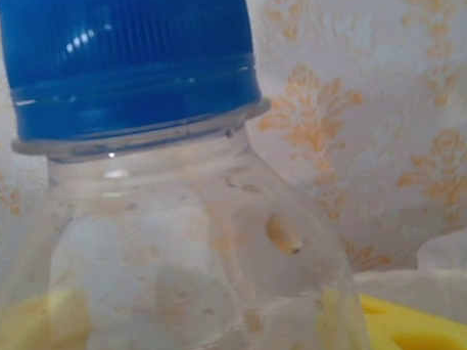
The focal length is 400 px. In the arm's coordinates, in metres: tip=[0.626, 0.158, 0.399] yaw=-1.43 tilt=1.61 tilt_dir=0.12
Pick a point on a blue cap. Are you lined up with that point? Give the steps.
Blue cap: pixel (127, 47)
Where the gripper would land if it went straight down: (204, 306)
Error right in the picture ≈ 0.006 m, after correcting for the viewing angle (in raw pixels, the point is left of the landing spot)
Error up in the picture ≈ 0.000 m
Picture right, in the arm's axes = (cos(yaw), sin(yaw)) = (cos(-1.43), sin(-1.43)) = (0.140, -0.990)
Picture up, in the arm's axes = (-sin(yaw), cos(yaw)) = (0.990, 0.140)
Move = error right * picture right + error up * picture up = 0.006 * (0.140, -0.990) + 0.000 * (0.990, 0.140) = (0.001, -0.006) m
New position = tip + move = (0.626, 0.158) + (0.001, -0.006) = (0.627, 0.152) m
Distance to move = sqrt(0.001^2 + (-0.006)^2) = 0.006 m
Lined up (within 0.02 m)? 0.006 < 0.02, so yes
